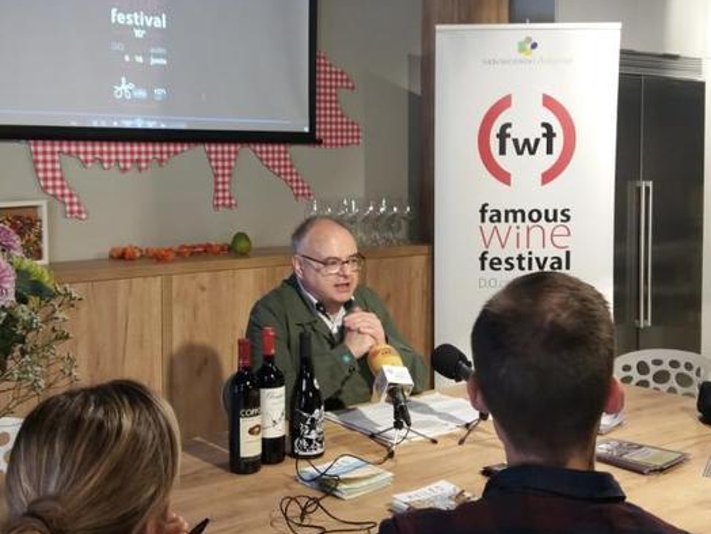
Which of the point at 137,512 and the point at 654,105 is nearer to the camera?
the point at 137,512

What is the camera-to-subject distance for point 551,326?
125 centimetres

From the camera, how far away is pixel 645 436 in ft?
7.78

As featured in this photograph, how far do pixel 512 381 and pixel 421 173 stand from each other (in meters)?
3.63

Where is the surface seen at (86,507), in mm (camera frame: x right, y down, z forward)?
(-311, 278, 1086)

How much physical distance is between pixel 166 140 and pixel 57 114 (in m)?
0.49

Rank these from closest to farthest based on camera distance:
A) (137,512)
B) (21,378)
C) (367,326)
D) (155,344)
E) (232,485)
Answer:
(137,512) < (21,378) < (232,485) < (367,326) < (155,344)

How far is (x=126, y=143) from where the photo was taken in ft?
12.7

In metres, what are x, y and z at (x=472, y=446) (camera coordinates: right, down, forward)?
(0.28, 0.42, 2.26)

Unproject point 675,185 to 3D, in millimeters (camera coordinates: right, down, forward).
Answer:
(1631, -418, 4932)

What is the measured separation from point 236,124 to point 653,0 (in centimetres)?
223

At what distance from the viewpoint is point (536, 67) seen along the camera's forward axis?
3982 millimetres

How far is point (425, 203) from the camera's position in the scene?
15.3ft

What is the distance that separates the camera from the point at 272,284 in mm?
3925

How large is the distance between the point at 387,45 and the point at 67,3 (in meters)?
1.69

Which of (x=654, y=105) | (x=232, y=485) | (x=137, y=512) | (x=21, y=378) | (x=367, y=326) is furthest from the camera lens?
(x=654, y=105)

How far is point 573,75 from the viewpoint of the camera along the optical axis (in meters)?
4.00

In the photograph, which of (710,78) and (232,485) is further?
(710,78)

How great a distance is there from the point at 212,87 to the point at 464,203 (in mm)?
1203

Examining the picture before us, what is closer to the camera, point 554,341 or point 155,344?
point 554,341

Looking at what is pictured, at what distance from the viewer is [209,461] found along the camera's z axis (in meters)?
2.13

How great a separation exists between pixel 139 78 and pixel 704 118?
2.99 m

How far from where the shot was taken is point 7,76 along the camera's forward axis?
138 inches
